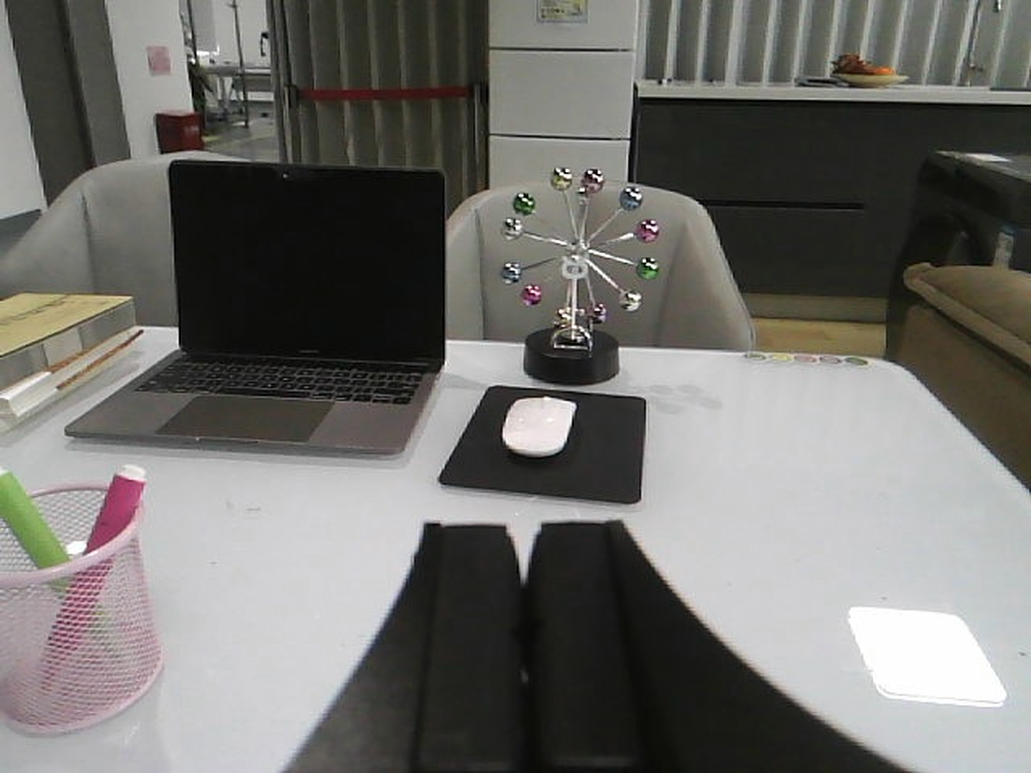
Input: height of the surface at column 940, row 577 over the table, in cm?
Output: It's 0.0 centimetres up.
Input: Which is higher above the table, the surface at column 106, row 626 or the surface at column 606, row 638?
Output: The surface at column 606, row 638 is higher.
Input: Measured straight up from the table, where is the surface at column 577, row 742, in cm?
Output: It's 26.8 centimetres up.
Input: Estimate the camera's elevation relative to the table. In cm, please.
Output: It's 32.9 centimetres up.
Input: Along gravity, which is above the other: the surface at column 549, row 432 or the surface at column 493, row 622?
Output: It's the surface at column 493, row 622.
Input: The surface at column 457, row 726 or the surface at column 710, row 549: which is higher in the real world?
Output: It's the surface at column 457, row 726.
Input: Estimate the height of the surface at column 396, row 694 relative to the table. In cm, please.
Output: It's 27.1 centimetres up.
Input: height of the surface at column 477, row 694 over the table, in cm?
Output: Its height is 27.0 centimetres.
